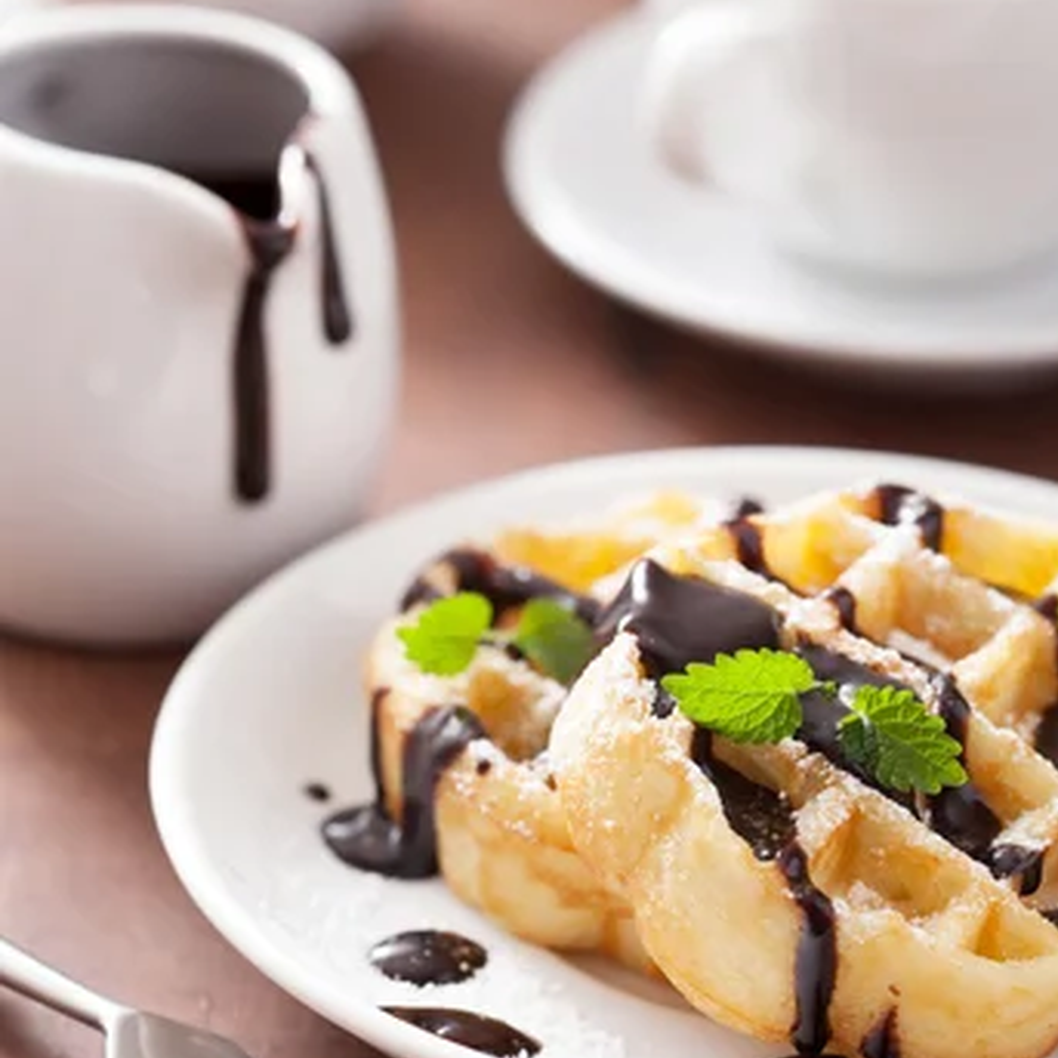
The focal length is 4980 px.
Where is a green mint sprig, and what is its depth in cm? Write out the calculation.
Pixel: (778, 717)
Opposite edges: (670, 673), (960, 760)
Apparent size = √((960 − 670)² + (760 − 673)²) = 303 px
Actual size ≈ 3.7 cm
Distance = focal length × actual size ÷ apparent size = 4980 × 3.7 ÷ 303 = 60.8 cm
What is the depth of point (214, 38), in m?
0.728
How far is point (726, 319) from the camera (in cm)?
78.5
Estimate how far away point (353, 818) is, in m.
0.660
